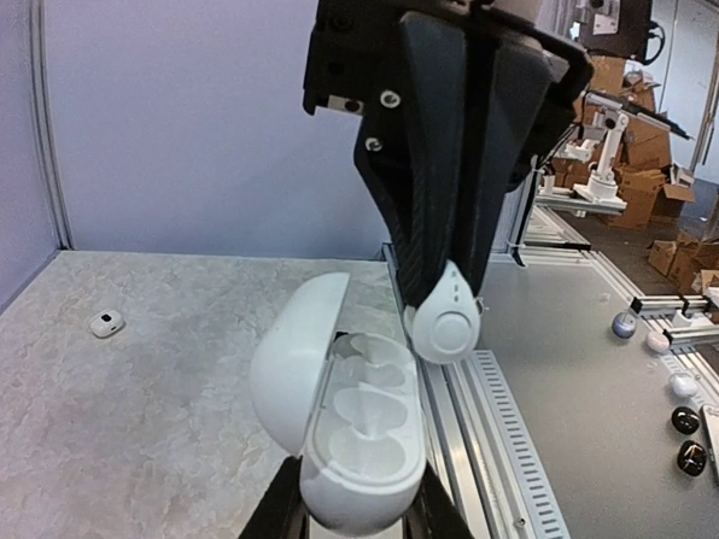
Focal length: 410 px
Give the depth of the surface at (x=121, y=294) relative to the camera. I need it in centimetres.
Roughly 62.6 centimetres
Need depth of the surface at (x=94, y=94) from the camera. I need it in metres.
Roughly 0.644 metres
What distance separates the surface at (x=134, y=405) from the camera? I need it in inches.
Roughly 17.2 inches
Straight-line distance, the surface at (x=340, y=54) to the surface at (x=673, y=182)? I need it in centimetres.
Roughly 489.3 centimetres
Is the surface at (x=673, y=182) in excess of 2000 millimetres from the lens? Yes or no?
Yes
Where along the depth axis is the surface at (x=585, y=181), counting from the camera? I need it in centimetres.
Roughly 136.9 centimetres
